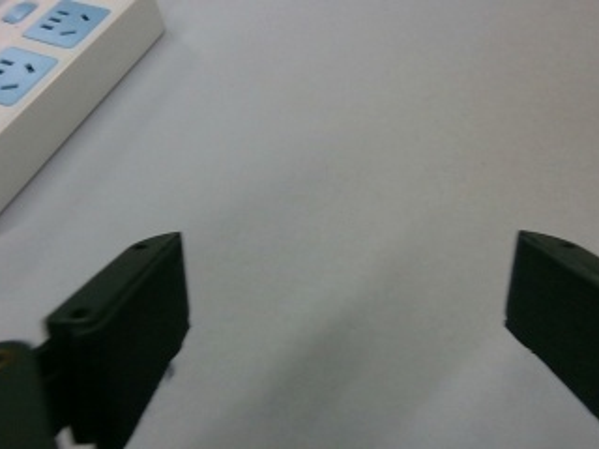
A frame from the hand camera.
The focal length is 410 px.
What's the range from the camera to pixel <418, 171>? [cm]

about 18.7cm

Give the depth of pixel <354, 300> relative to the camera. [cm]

about 15.8cm

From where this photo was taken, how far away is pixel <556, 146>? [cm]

about 18.9cm

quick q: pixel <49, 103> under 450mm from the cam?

yes

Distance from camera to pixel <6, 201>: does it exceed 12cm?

yes

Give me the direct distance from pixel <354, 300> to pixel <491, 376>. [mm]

about 55mm

